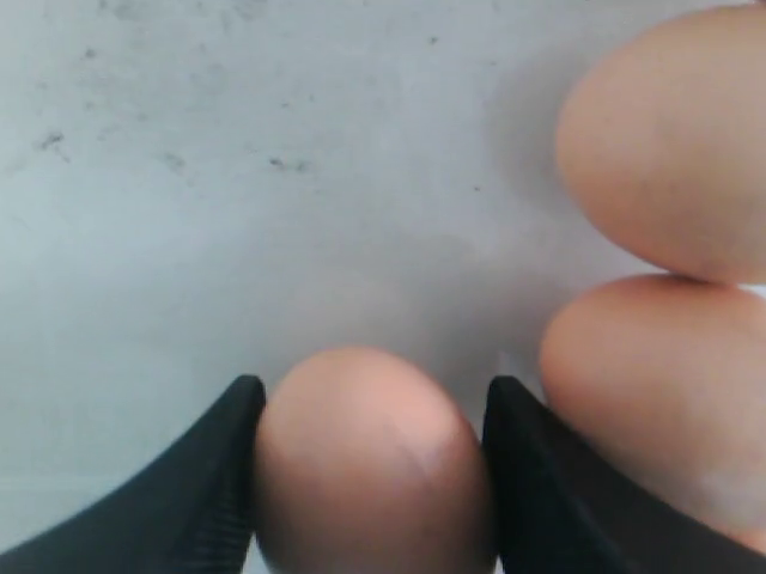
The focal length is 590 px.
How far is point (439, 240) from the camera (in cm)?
12.1
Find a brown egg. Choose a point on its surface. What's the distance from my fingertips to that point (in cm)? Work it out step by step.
Where the fingertips would meet: pixel (378, 420), depth ≈ 12.0 cm
Brown egg: pixel (374, 478), depth ≈ 8.8 cm
Ahead = object depth − fingertip depth = 8.8 − 12.0 = -3.2 cm
Right of the fingertips ≈ -0.1 cm
Down from the fingertips ≈ 0.0 cm
Total distance = √(ahead² + right² + down²) = √((-3.2)² + (-0.1)² + 0.0²) = 3.2 cm
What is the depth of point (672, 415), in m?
0.08
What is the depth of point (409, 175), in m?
0.12
